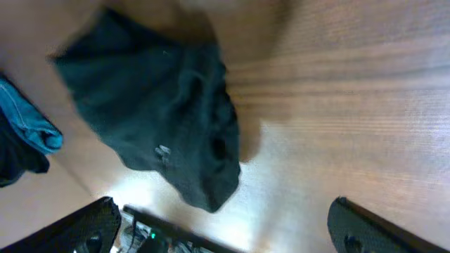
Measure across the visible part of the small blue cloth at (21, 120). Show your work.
Real span: about 6.7 cm
Endpoints: (13, 129), (34, 108)
Apparent span = sqrt((34 - 13)^2 + (129 - 108)^2) = 30 px
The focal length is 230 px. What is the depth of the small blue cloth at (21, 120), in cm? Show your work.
Depth = focal length * real span / apparent span = 230 * 6.7 / 30 = 51.4 cm
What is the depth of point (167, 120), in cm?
16.4
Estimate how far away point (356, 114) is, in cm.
14.3
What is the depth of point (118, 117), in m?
0.179
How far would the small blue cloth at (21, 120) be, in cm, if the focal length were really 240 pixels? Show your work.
Depth = focal length * real span / apparent span = 240 * 6.7 / 30 = 53.6 cm
